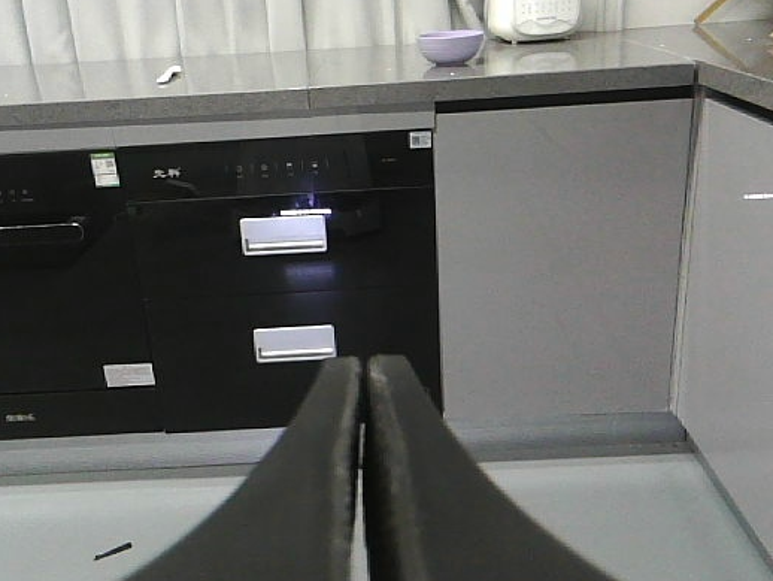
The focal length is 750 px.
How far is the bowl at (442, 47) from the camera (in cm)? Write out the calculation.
Physical size ≈ 11.5 cm
Opposite edges: (420, 47), (479, 47)
Size in pixels = 479 − 420 = 59 px
Depth = focal length × physical size / size in pixels = 750 × 11.5 / 59 = 146.2 cm
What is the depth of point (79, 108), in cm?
134.9
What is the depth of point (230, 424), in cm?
160.1
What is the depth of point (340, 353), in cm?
153.5
